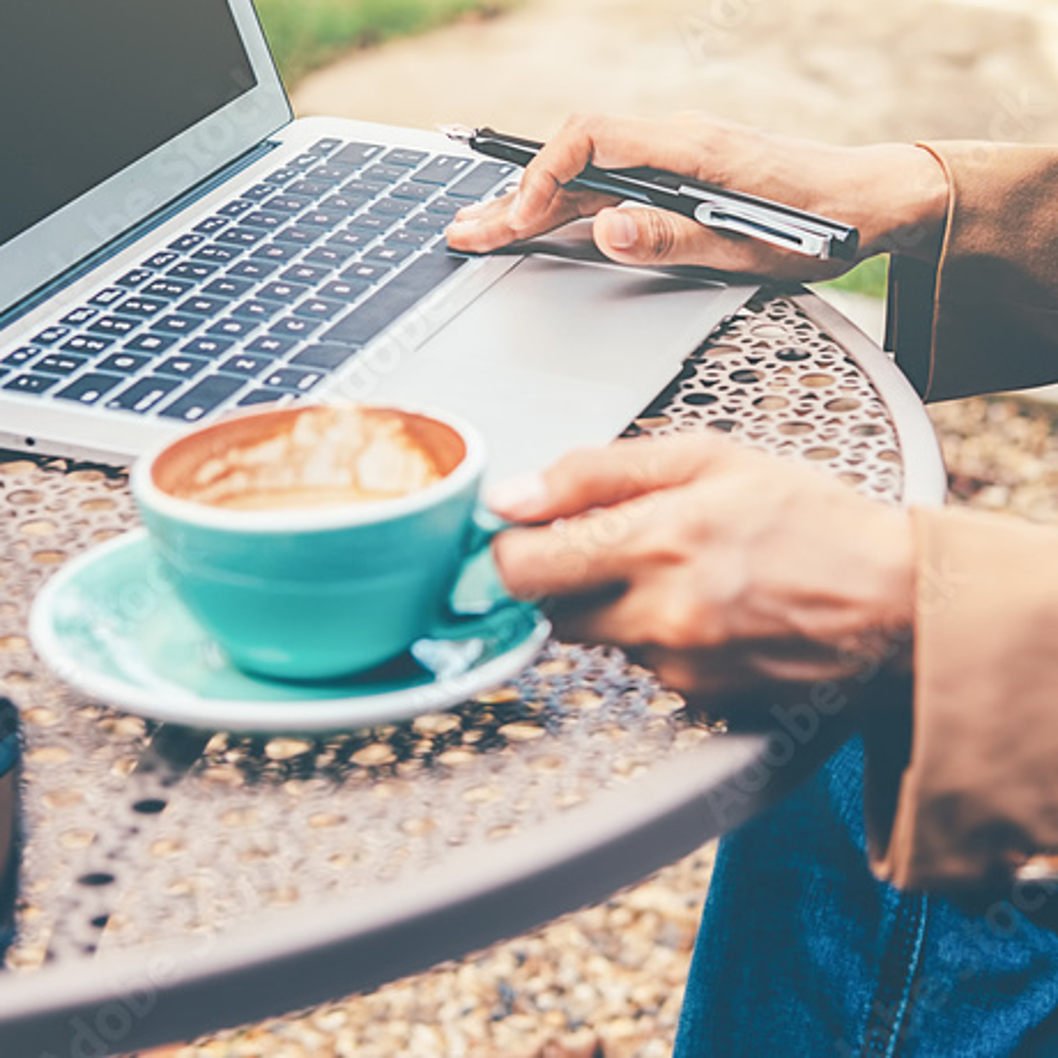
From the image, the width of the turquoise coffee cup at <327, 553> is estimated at 0.084 m.
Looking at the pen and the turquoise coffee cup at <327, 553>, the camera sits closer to the turquoise coffee cup.
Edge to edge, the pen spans 0.012 m.
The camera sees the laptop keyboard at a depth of 0.952 m.
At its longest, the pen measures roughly 0.138 m.
